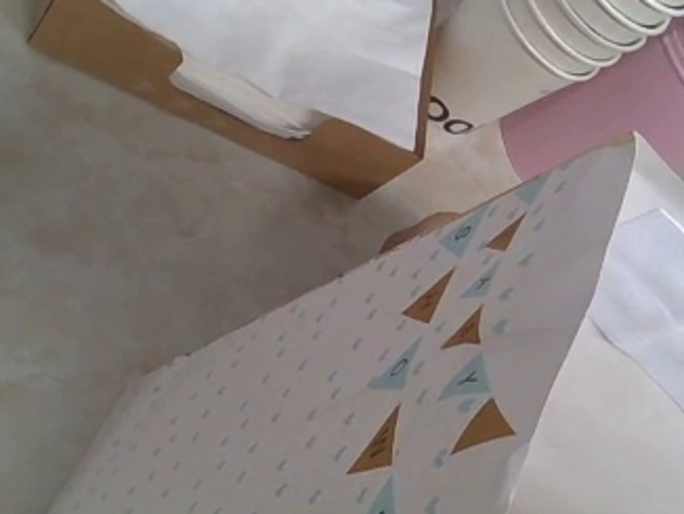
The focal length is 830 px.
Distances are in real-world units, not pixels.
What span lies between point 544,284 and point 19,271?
275 mm

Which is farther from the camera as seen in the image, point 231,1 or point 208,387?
point 231,1

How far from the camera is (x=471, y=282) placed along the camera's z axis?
0.595 feet

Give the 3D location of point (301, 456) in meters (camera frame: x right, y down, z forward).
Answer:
(-0.009, 0.046, 0.188)

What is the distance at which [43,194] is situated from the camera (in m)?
0.383

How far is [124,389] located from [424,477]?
259 millimetres

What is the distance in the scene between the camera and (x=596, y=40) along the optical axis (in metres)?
0.444

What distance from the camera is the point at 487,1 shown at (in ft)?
1.545

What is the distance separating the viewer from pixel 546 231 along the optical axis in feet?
0.566

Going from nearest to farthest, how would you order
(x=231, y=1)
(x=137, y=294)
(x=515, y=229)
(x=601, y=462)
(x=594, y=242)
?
(x=594, y=242) → (x=515, y=229) → (x=601, y=462) → (x=137, y=294) → (x=231, y=1)

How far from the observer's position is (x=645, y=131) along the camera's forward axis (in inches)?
20.77

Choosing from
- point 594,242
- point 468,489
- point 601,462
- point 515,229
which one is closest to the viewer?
point 468,489

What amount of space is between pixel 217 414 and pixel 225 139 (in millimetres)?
231

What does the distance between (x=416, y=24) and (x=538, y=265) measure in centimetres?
35.3

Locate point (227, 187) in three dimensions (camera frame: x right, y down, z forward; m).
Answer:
(-0.061, -0.037, 0.445)

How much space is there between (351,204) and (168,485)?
10.78 inches

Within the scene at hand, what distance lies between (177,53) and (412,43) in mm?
153

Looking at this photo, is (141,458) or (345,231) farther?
(345,231)

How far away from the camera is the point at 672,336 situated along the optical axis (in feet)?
0.724

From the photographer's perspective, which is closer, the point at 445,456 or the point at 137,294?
the point at 445,456

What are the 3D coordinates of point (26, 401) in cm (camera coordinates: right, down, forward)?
(-13.4, 6.2, 34.7)

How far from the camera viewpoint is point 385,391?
177 millimetres

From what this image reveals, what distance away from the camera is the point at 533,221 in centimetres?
17.9
